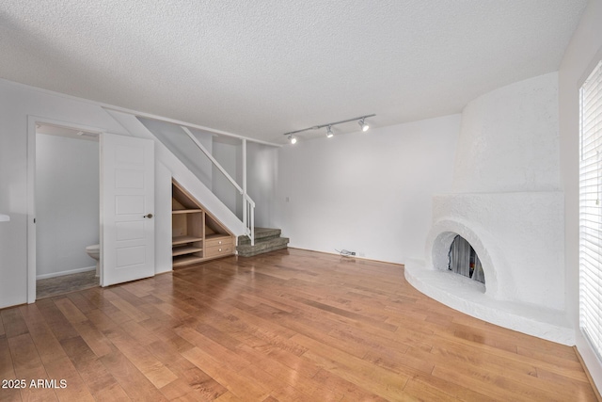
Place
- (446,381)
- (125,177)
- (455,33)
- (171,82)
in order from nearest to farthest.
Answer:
(446,381)
(455,33)
(171,82)
(125,177)

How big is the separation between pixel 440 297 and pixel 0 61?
515 cm

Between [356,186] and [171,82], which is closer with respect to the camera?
[171,82]

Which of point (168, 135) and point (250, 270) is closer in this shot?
point (250, 270)

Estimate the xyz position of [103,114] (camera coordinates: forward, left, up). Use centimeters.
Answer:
(348, 276, 121)

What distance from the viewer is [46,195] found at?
4.02m

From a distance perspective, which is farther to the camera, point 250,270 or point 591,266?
point 250,270

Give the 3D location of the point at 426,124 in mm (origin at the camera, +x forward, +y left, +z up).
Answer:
(4125, -2084, 1264)

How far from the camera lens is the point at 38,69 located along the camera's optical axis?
2.54 metres

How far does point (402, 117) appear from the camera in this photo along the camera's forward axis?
403cm

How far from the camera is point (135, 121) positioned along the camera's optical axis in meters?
3.80

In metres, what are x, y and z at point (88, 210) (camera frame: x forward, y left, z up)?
(4.40, 3.75, -0.17)

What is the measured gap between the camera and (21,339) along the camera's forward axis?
2.13 metres

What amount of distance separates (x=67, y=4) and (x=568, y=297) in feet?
14.9

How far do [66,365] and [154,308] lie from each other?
3.09ft

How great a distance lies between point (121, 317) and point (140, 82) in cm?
253

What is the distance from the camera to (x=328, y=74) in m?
2.66

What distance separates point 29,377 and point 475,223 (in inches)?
162

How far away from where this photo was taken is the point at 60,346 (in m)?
2.02

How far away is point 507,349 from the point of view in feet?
6.49

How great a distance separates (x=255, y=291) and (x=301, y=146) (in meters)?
3.60

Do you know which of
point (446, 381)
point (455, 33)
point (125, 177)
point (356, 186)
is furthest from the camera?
point (356, 186)

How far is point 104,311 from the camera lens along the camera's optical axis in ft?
8.73
